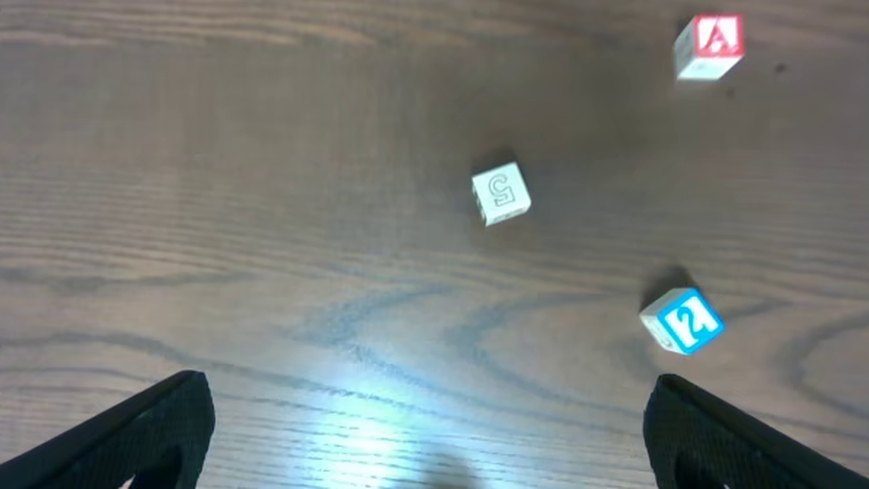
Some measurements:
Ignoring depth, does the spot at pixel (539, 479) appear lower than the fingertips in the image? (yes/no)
Yes
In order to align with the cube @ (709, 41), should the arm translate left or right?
Right
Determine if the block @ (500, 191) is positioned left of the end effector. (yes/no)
No
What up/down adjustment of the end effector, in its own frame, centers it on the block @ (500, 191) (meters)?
Down 0.039 m
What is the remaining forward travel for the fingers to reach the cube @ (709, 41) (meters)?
0.257 m
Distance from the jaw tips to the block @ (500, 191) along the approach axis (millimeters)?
212 mm
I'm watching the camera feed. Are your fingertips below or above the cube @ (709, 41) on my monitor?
Below
